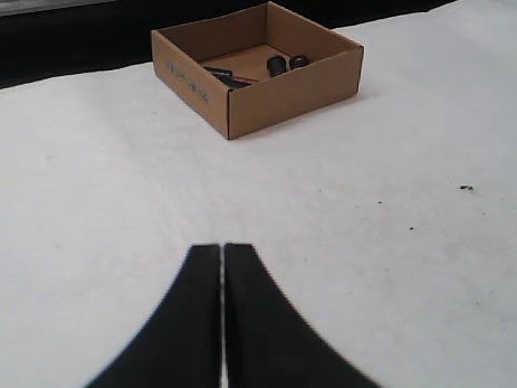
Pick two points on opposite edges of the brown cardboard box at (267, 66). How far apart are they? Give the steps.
Actual size ~ 18.0 cm
Opposite edges: (173, 89), (358, 44)
Size in pixels = sqrt((358 - 173)**2 + (89 - 44)**2) = 190 px
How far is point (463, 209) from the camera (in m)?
0.397
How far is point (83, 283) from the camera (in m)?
0.348
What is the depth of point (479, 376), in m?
0.290
